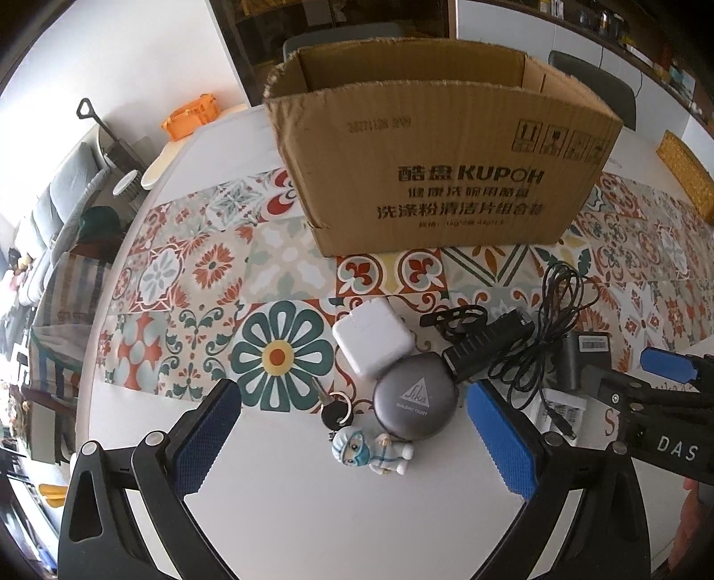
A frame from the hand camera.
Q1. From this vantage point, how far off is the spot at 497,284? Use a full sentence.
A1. The spot at 497,284 appears at a camera distance of 0.207 metres.

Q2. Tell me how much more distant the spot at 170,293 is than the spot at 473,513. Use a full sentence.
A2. How much farther the spot at 170,293 is than the spot at 473,513 from the camera: 0.122 metres.

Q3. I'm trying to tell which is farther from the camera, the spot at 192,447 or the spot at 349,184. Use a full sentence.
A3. Between the spot at 192,447 and the spot at 349,184, the greater distance from the camera belongs to the spot at 349,184.

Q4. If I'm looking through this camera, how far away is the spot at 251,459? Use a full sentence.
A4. The spot at 251,459 is at a depth of 0.174 metres.

